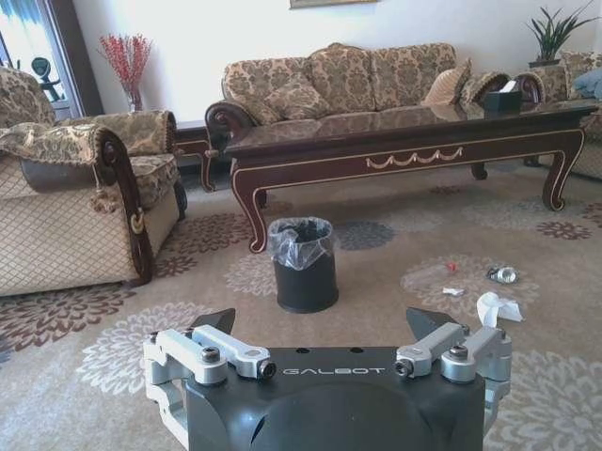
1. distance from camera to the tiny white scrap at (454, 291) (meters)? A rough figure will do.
1.3
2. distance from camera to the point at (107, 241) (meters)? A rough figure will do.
1.5
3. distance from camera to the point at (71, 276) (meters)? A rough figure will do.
1.5
